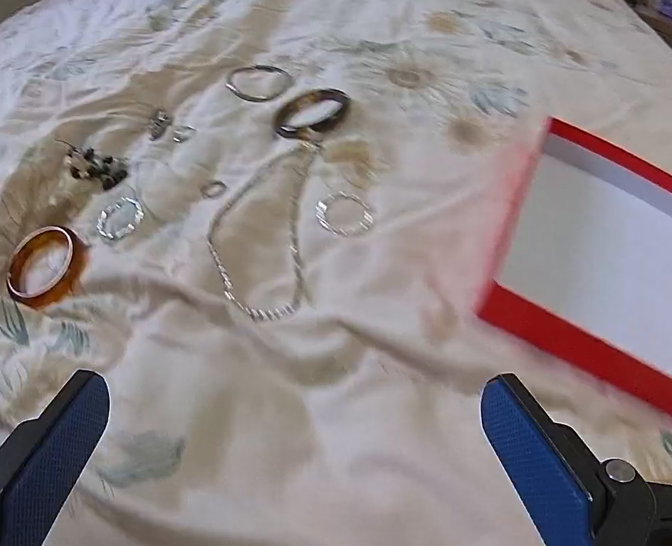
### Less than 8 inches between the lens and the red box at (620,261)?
No

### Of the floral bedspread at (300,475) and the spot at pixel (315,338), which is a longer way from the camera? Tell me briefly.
The spot at pixel (315,338), I'd say.

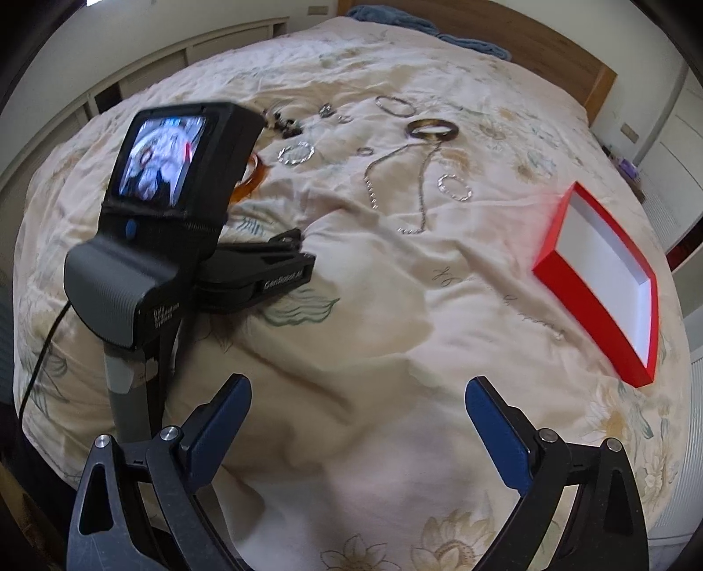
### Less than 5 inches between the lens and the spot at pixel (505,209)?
No

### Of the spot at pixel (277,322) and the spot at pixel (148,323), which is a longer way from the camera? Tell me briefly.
The spot at pixel (277,322), I'd say.

